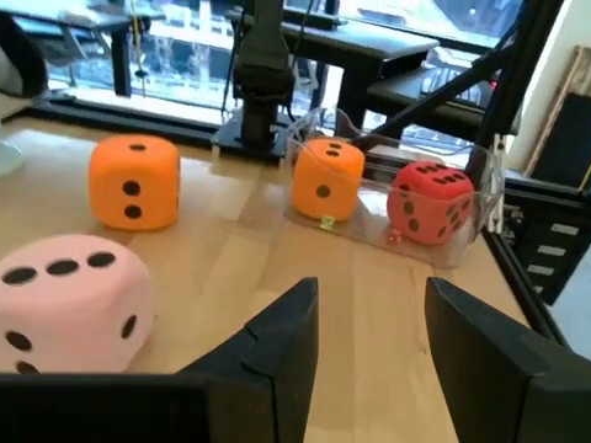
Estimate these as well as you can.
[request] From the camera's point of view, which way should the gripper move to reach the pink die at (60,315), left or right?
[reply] Left.
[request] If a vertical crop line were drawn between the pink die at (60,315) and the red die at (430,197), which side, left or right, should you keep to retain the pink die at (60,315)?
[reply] Left.
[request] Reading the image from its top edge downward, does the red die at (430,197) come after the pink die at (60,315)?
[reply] No.
